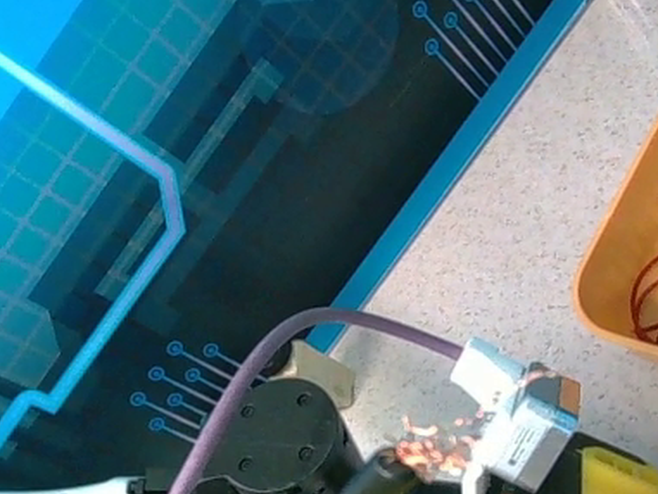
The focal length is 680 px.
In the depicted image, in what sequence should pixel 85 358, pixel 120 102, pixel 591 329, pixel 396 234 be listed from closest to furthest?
pixel 591 329, pixel 120 102, pixel 85 358, pixel 396 234

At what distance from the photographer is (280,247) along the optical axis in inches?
30.63

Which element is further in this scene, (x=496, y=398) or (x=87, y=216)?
(x=87, y=216)

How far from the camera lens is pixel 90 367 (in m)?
0.72

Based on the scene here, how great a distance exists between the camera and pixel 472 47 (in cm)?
80.9

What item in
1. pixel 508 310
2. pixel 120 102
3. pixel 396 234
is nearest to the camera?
pixel 508 310

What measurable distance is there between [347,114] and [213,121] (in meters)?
0.15

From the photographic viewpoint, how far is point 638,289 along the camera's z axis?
517mm

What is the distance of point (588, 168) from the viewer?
0.64 metres

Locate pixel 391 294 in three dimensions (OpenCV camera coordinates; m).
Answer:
(0.068, 0.053, 0.741)

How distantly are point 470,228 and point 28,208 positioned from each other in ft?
1.44

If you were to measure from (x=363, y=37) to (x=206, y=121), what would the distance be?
7.67 inches

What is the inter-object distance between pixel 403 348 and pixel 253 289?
0.647 feet

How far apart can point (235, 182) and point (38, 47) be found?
0.23 metres

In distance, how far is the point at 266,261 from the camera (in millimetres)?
776

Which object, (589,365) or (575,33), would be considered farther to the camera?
(575,33)

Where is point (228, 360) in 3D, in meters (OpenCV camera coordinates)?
(-0.118, 0.134, 0.793)

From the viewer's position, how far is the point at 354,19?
0.74 m

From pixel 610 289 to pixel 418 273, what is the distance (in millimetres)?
248

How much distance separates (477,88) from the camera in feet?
2.72

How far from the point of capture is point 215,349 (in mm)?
781

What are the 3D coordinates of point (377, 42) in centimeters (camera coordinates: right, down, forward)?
(5.3, -22.2, 75.4)

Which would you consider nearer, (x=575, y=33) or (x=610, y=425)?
(x=610, y=425)
